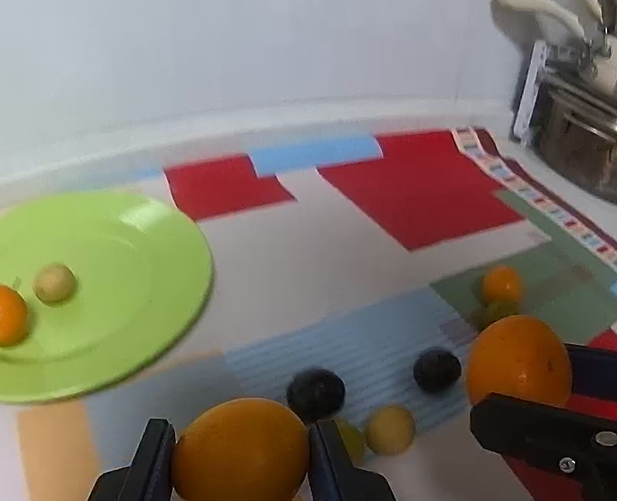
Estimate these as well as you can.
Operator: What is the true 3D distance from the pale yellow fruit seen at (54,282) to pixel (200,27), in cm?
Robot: Roughly 25.7 centimeters.
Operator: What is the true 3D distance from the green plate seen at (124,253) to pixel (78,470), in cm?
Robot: Roughly 17.3 centimeters.
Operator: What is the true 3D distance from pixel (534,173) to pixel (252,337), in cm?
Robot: Roughly 47.2 centimeters.
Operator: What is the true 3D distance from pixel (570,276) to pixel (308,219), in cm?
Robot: Roughly 24.5 centimeters.
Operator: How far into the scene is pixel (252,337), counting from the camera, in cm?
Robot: It's roughly 28.0 centimeters from the lens.
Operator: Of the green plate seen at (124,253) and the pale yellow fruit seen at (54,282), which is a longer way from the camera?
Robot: The more distant is the green plate.
